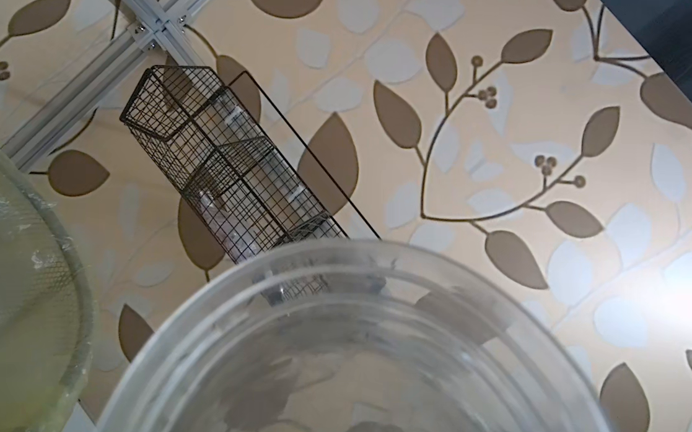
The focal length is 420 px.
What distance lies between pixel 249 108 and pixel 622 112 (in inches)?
22.02

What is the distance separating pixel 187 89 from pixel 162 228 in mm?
204

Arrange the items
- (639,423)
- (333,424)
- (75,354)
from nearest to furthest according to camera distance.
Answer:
(333,424), (75,354), (639,423)

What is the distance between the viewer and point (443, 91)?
63.7cm

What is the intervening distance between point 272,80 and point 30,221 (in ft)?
1.40

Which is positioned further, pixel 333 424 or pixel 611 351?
pixel 611 351

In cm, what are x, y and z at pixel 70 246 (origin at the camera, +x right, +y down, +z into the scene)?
(-19.3, 2.0, 28.9)

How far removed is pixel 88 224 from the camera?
65.0cm

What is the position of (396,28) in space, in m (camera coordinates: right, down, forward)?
(0.078, -0.273, 0.646)

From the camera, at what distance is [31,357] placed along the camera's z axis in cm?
24.1

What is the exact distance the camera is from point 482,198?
62.3cm

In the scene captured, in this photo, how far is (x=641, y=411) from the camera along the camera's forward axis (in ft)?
1.97

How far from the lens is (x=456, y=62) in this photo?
0.64 meters

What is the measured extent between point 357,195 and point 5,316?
44.2 centimetres

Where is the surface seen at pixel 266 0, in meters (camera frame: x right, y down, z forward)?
(-0.126, -0.317, 0.654)

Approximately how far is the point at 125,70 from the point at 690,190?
866 mm

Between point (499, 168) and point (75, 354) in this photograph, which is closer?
point (75, 354)

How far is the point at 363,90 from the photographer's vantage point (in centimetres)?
64.0

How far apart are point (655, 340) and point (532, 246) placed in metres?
0.21

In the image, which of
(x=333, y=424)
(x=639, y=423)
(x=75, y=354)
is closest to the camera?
(x=333, y=424)

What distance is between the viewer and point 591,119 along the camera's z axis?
0.62 meters

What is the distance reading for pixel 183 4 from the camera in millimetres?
637

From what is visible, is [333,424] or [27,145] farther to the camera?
[27,145]
